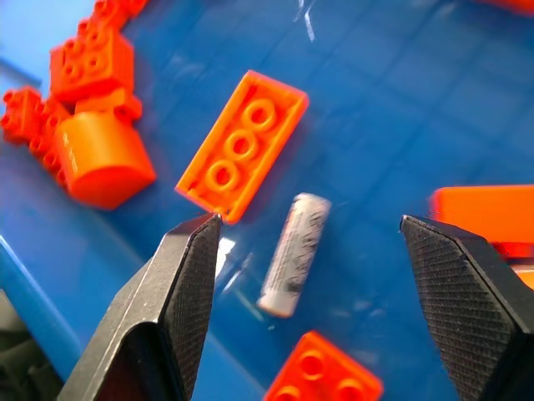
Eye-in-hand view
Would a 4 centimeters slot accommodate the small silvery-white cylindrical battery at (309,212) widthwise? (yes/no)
yes

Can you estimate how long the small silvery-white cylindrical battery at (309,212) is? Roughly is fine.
5 centimeters

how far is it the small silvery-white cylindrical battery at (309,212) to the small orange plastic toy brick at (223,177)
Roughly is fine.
4 centimeters

